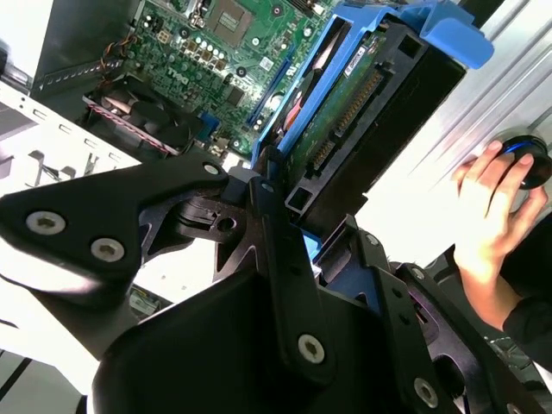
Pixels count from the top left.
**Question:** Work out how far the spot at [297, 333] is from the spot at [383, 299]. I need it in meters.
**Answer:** 0.03 m

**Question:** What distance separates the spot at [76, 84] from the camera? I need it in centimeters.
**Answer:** 34 cm

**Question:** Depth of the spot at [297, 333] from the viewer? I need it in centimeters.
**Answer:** 7 cm

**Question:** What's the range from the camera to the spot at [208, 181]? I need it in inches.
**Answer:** 4 in

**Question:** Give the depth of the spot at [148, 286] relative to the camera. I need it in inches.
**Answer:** 24 in

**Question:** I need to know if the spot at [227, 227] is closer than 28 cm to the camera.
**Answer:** Yes

